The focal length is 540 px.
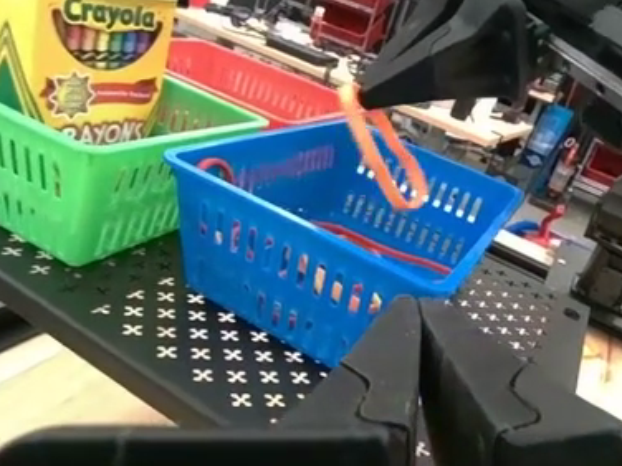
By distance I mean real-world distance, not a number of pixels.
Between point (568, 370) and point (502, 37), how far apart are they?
0.515 feet

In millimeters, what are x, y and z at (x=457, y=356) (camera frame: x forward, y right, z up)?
(75, 21, -18)

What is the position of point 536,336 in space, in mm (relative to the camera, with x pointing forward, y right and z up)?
(261, 115, -52)

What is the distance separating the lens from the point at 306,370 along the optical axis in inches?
7.77

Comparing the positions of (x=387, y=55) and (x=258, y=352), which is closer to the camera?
(x=258, y=352)

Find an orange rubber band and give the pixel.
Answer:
[382,146]

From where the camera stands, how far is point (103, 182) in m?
0.194

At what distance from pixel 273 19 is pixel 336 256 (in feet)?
8.916

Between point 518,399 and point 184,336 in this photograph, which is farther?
point 184,336

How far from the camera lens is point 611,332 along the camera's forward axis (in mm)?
564

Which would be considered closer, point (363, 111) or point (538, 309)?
point (363, 111)

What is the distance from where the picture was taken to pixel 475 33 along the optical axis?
232 mm

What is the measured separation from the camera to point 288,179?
272mm

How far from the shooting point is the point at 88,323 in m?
0.193

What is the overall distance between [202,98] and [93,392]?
19.5 centimetres

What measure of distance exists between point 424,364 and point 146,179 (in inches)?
6.15

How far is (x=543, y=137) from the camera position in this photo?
3.417 meters

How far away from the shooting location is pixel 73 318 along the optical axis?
19.4cm
